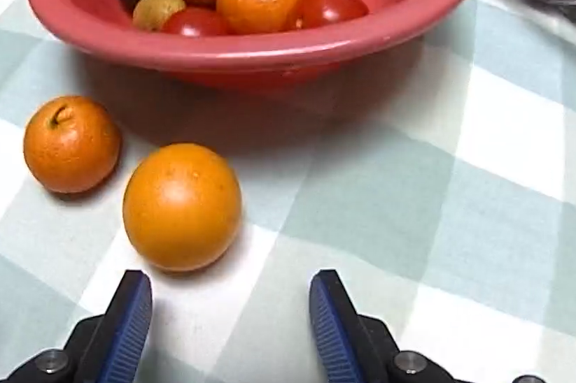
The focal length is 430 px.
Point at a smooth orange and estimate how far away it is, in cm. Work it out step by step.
Pixel: (183, 200)
Endpoints: (182, 143), (182, 271)
Span in pixels = 271 - 143 = 128 px
Actual span: about 3.9 cm
Depth = focal length * actual span / span in pixels = 430 * 3.9 / 128 = 13.1 cm
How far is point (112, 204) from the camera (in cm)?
16.1
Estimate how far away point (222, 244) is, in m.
0.13
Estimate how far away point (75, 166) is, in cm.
14.7
